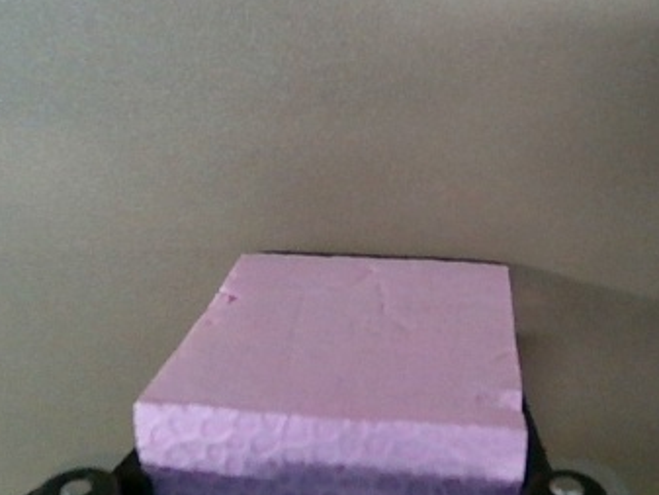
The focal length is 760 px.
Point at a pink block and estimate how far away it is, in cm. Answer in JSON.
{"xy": [333, 433], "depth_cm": 11.1}
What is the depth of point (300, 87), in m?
0.16
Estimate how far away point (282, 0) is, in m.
0.16
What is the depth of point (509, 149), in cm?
16.2
